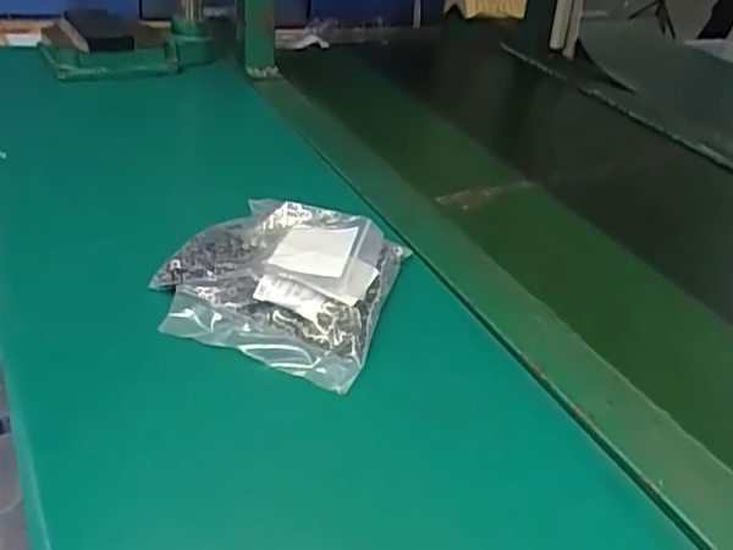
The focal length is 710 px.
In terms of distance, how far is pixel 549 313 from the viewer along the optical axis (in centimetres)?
50.9

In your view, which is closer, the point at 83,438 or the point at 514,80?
the point at 83,438

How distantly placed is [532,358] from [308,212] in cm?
19.3

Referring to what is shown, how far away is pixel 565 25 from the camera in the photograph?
107.1 cm

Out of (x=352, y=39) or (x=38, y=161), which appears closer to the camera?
(x=38, y=161)

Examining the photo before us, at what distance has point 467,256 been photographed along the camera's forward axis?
0.565 meters

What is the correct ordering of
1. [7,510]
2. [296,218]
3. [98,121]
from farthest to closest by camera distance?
[98,121]
[7,510]
[296,218]

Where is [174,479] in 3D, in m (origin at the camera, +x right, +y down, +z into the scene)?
(-0.133, 0.141, 0.487)

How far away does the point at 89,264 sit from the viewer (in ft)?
3.150

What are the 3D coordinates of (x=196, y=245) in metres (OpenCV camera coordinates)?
(-0.119, -0.021, 0.496)

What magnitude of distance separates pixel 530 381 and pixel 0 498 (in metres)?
0.595

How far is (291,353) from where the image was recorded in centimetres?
44.4

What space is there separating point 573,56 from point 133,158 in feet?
2.289

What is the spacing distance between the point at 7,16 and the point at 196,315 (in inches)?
27.36

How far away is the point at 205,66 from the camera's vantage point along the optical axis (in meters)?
0.833

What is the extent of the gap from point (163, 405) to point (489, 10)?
0.990 m

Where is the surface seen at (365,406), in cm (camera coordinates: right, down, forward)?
(0.0, 8.6, 46.1)

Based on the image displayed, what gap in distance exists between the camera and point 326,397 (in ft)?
1.508

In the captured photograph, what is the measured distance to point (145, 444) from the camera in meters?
0.489

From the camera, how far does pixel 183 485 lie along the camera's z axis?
48.8 cm

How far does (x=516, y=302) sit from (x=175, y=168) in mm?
499

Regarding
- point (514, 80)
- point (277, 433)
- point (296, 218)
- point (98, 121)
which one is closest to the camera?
point (277, 433)

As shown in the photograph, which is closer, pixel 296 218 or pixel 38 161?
pixel 296 218
